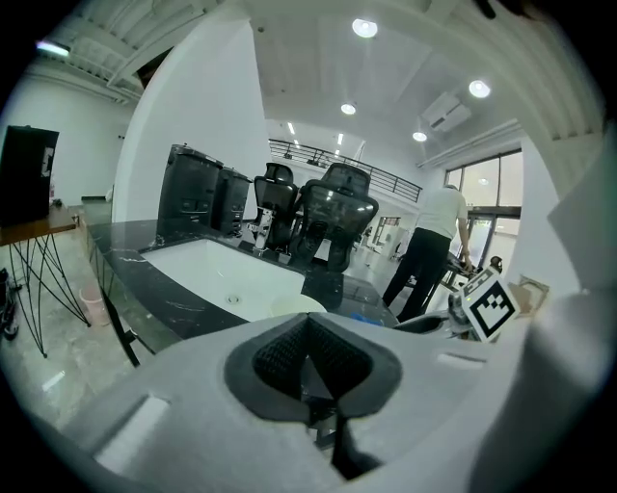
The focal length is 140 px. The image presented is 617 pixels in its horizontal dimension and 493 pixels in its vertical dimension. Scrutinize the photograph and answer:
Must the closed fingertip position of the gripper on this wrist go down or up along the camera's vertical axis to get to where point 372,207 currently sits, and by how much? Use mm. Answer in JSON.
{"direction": "up", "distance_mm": 293}

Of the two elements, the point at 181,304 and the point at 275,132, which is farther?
the point at 275,132

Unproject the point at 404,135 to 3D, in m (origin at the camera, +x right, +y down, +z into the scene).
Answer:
(3.304, -3.748, 3.763)

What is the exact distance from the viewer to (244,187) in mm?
1967

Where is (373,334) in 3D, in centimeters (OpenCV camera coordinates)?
(3.4, 4.7, 6.4)

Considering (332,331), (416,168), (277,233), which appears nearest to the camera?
(332,331)

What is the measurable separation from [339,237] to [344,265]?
23.5cm

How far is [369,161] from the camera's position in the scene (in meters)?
4.893

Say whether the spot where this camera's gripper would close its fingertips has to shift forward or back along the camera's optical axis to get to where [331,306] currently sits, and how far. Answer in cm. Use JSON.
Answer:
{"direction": "forward", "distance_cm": 23.5}

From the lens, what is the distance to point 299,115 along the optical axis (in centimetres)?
411.0

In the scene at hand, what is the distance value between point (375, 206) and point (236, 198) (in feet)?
5.826

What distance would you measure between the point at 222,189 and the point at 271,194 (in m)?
0.827

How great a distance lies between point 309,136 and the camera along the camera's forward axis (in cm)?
480.6

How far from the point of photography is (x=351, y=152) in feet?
16.125

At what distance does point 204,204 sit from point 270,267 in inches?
49.37

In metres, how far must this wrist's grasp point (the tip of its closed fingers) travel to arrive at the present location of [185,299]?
0.247

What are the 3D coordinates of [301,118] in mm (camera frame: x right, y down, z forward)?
(-254, -4482, 4251)

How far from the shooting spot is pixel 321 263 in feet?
3.516

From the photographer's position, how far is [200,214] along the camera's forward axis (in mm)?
1212

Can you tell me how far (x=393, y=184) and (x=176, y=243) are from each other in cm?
626.6

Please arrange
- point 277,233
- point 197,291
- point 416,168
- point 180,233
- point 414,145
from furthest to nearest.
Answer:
point 416,168 > point 414,145 > point 277,233 > point 180,233 > point 197,291

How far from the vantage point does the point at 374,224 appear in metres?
5.638

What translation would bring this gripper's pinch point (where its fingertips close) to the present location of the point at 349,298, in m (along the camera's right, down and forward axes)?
(0.116, 0.111, 0.306)

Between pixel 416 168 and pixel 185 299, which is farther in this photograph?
pixel 416 168

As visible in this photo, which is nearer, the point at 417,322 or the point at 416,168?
the point at 417,322

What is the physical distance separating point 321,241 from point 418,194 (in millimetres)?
6022

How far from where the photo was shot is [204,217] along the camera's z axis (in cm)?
128.8
